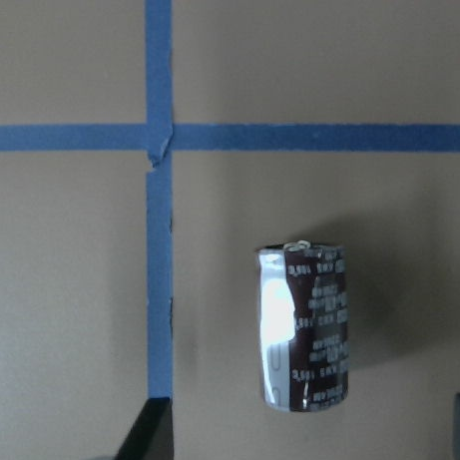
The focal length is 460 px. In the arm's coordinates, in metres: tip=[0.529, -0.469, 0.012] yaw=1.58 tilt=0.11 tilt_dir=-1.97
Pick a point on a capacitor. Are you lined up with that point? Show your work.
Capacitor: pixel (302, 314)
Going straight down, the gripper lands at: (309, 390)
Error right in the picture ≈ -0.001 m
Error up in the picture ≈ 0.036 m
Picture right, in the arm's axes = (cos(yaw), sin(yaw)) = (cos(1.58), sin(1.58)) = (-0.009, 1.000)
Picture up, in the arm's axes = (-sin(yaw), cos(yaw)) = (-1.000, -0.009)
Move = error right × picture right + error up × picture up = -0.001 × (-0.009, 1.000) + 0.036 × (-1.000, -0.009) = (-0.036, -0.001) m
Goal = tip + move = (0.529, -0.469) + (-0.036, -0.001) = (0.493, -0.470) m
Length of the move = √((-0.036)² + (-0.001)²) = 0.036 m
Lined up (within 0.02 m)? 0.036 ≥ 0.02, so no
